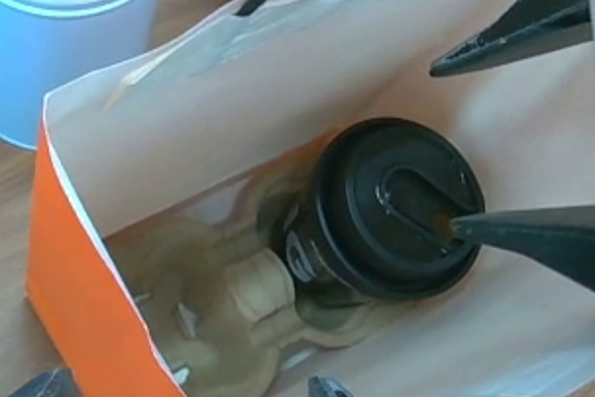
A grasp on the all-black cup at [364, 236] requires a jaw opening of about eighty-three millimetres.
